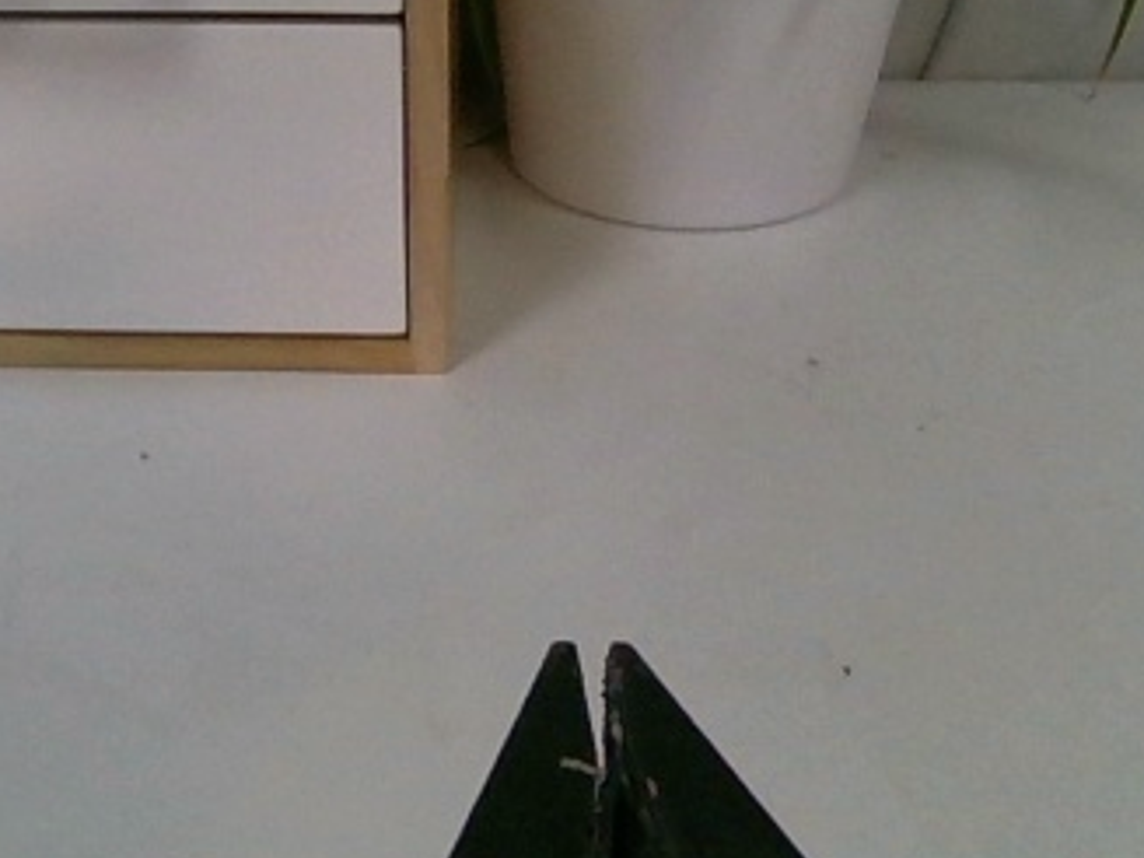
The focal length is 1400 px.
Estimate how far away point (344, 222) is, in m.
0.418
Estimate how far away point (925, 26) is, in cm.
64.2
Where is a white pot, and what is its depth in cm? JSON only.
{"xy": [694, 33], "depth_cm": 47.8}
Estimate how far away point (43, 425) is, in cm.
42.2
